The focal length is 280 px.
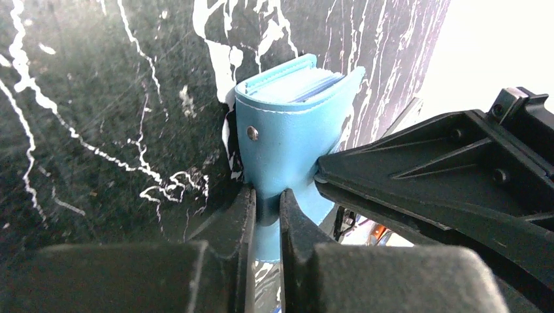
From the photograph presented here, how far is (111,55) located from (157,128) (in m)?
0.03

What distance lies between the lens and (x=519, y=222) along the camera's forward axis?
4.04 inches

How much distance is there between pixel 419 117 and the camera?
645 mm

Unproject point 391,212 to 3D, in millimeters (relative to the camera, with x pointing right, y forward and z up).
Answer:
(58, 137, -26)

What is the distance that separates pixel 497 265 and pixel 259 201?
105 millimetres

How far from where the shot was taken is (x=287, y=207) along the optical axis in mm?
111

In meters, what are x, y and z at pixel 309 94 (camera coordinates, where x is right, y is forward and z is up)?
(0.017, 0.128, 0.029)

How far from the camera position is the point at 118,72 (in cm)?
8.0

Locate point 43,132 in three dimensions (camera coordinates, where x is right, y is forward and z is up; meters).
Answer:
(-0.058, 0.071, 0.007)

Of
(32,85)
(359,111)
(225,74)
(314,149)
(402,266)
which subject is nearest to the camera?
(402,266)

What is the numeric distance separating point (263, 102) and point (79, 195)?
7.0 cm

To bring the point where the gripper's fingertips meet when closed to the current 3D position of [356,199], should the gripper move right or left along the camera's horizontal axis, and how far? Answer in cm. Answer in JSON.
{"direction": "right", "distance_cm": 4.6}

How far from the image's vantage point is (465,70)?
537 millimetres

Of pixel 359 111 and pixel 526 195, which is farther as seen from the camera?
pixel 359 111

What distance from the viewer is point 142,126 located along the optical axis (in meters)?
0.09

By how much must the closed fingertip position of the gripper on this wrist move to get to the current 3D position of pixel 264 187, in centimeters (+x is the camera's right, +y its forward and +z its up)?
(-0.1, -1.1, 0.4)

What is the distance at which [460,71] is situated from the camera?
54.4cm

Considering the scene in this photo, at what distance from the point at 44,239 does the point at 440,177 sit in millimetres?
158

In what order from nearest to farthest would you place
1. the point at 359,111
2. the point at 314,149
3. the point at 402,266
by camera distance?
the point at 402,266
the point at 314,149
the point at 359,111

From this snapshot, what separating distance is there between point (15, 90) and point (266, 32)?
9.3 cm

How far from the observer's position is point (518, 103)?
0.13 meters

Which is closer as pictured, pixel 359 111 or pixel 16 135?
pixel 16 135

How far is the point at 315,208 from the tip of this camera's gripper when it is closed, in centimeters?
4.2

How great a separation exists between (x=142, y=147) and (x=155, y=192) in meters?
0.02

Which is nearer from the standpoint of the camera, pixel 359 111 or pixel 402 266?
pixel 402 266

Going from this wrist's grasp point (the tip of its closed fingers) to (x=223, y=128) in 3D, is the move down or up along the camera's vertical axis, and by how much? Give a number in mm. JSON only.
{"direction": "up", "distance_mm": 31}

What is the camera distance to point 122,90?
8.3 centimetres
